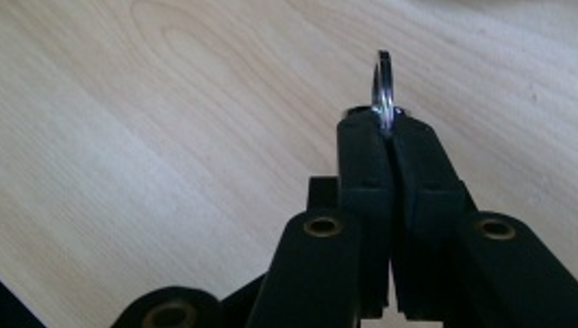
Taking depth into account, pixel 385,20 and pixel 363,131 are 122 mm apart.
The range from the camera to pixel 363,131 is 99 mm.
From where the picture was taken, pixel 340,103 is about 206 mm away.
